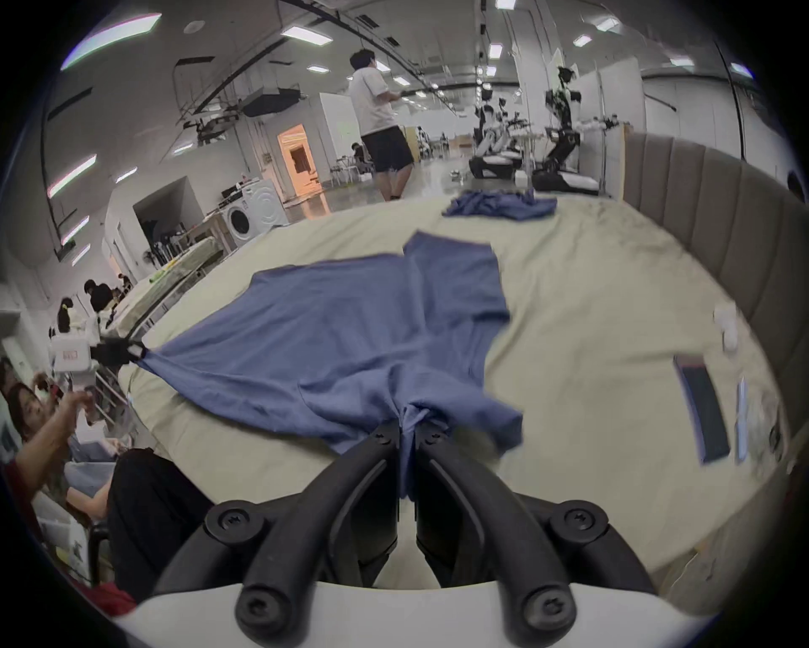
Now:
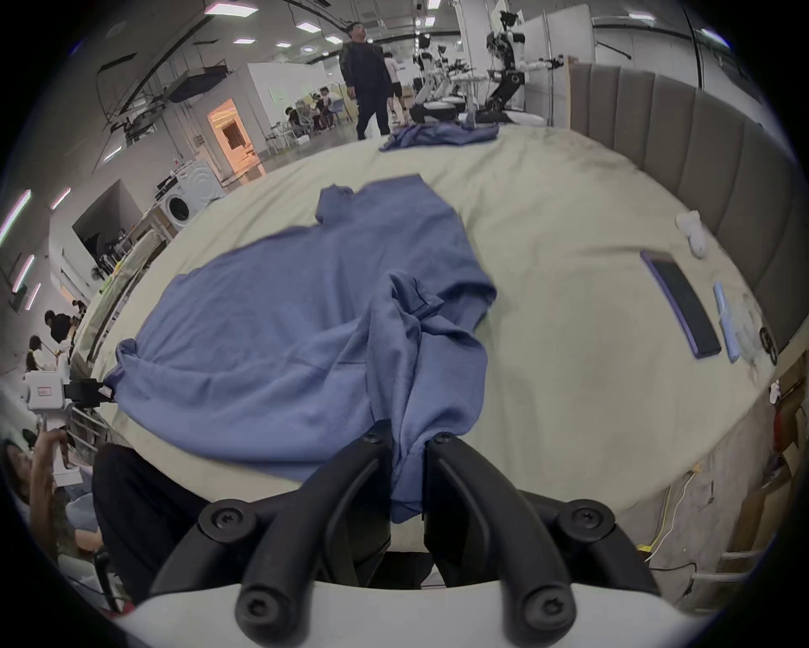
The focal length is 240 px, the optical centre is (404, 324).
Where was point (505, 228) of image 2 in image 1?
[555, 327]
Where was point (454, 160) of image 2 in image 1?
[513, 239]
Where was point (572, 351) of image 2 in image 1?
[591, 458]
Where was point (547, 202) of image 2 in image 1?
[596, 299]
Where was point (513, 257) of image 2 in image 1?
[558, 361]
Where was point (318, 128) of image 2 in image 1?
[381, 167]
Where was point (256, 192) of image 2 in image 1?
[325, 230]
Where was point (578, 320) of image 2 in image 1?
[603, 429]
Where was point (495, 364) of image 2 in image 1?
[524, 463]
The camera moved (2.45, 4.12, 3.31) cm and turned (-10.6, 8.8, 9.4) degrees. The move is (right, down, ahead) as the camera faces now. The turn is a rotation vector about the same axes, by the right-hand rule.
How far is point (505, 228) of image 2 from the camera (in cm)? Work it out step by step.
Same point in image 1: (555, 327)
Lens distortion: too large to triangulate
Depth: about 26.7 cm
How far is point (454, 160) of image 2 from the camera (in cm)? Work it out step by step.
Same point in image 1: (513, 239)
Lens distortion: too large to triangulate
Depth: about 43.7 cm
